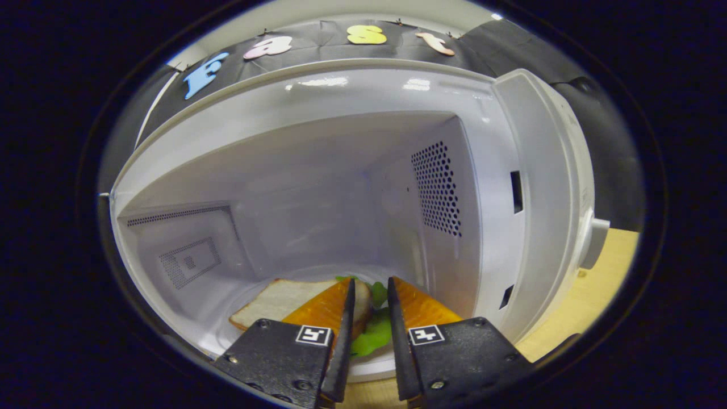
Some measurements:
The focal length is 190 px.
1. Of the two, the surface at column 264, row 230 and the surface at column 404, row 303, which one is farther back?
The surface at column 264, row 230.
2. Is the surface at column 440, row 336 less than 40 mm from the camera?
No.
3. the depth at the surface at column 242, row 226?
306 mm.
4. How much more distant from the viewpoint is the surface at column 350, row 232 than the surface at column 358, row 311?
229 mm.
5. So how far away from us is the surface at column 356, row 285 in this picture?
135 mm.
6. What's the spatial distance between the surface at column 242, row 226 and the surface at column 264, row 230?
51 mm.
